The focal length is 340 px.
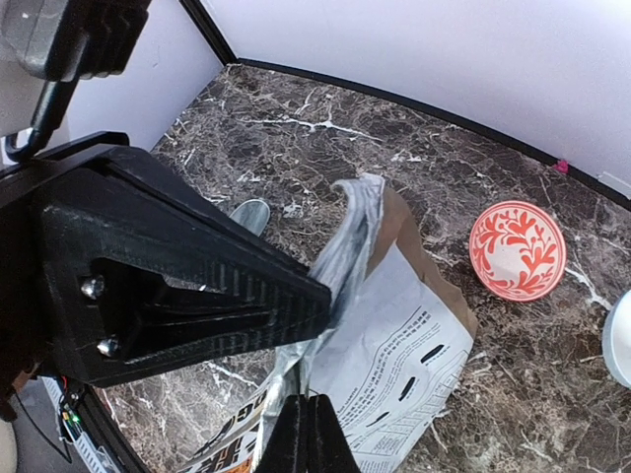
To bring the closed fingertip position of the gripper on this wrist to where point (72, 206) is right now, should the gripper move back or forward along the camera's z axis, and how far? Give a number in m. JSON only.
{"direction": "back", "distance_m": 0.032}

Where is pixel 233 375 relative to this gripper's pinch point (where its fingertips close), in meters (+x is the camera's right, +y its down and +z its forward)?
(-0.098, 0.133, 0.325)

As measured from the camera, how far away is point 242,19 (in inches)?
23.08

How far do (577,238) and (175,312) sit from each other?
457mm

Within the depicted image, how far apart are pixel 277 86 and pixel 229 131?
0.432 ft

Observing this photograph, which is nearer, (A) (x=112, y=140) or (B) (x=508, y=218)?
(A) (x=112, y=140)

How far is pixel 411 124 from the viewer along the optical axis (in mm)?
484

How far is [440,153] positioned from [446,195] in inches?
2.77

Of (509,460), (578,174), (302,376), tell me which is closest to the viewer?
(302,376)

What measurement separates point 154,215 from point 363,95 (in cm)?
53.6

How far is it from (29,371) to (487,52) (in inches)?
19.84

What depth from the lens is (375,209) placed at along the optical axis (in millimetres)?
104

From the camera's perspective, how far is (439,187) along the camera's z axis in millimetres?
430

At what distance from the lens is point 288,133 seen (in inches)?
21.83

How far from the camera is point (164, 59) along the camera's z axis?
63.1 centimetres

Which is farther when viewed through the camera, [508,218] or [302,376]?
[508,218]

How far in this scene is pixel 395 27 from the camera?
0.408m

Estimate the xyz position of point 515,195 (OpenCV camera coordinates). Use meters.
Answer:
(0.277, -0.055, 0.389)

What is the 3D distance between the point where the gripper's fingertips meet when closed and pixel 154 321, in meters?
0.055

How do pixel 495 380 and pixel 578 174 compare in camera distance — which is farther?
pixel 578 174

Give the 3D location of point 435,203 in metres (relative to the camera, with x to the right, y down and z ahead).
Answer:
(0.170, -0.045, 0.423)

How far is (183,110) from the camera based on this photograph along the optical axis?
2.271ft

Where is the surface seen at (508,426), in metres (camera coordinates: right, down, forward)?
(0.225, 0.211, 0.290)

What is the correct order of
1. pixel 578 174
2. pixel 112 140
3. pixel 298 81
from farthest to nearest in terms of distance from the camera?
pixel 298 81, pixel 578 174, pixel 112 140

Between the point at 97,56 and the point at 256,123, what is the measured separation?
0.555 meters

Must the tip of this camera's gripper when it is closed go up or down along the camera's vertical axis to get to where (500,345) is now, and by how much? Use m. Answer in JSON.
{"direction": "down", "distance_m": 0.072}

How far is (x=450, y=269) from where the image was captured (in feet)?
1.263
